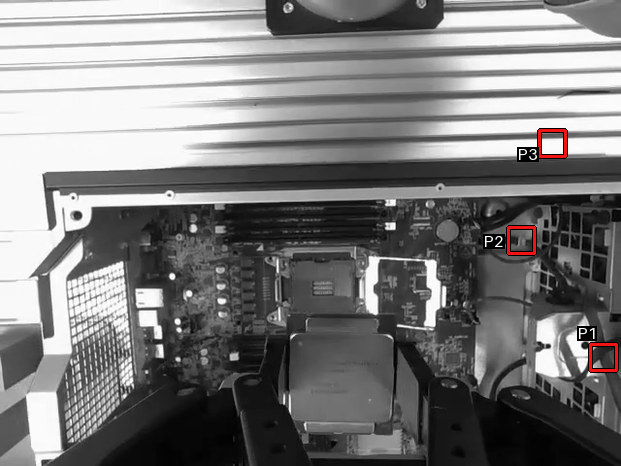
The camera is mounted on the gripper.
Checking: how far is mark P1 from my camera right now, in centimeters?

26.6 cm from the camera.

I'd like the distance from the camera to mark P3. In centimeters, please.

I'd say 18.9 cm.

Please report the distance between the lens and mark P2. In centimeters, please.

Somewhere near 36.5 cm.

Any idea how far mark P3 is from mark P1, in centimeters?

Estimated: 17.5 cm.

